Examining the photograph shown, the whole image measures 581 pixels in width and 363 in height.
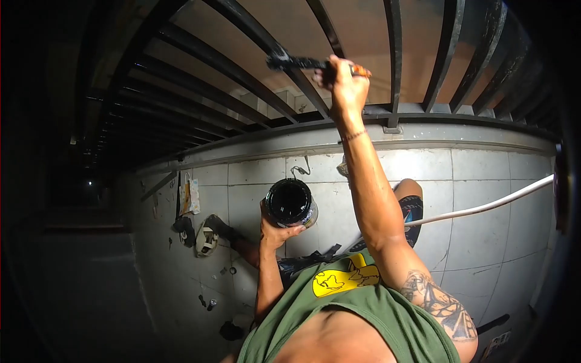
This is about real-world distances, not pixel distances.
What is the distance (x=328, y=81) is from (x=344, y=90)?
58mm

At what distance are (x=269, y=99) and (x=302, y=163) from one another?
46.1cm

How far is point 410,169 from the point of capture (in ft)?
2.106

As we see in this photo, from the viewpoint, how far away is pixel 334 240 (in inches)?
31.65

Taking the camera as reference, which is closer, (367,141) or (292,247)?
(367,141)

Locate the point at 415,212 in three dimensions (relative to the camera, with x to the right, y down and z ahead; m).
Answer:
(0.433, 0.084, 0.494)

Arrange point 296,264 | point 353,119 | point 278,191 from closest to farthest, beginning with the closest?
1. point 353,119
2. point 278,191
3. point 296,264

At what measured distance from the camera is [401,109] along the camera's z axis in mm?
430

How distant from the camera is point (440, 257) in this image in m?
0.559

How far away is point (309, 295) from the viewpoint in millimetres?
296

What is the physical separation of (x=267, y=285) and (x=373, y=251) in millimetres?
250

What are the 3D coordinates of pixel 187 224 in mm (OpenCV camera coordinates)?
(-762, 297, 1316)

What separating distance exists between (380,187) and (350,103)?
13.5cm

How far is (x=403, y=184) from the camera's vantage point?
1.882 ft

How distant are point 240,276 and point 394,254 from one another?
106.8cm

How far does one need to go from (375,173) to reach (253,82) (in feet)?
1.077

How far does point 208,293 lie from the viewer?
1260 mm

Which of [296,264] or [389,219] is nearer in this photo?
[389,219]

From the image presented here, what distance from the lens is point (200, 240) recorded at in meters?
1.053

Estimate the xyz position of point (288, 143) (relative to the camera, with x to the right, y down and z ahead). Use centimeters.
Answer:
(2.4, -18.4, 78.5)

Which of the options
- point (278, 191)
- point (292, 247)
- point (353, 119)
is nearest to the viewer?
point (353, 119)

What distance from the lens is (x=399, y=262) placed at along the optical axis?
8.48 inches

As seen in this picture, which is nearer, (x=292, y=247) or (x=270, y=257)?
(x=270, y=257)
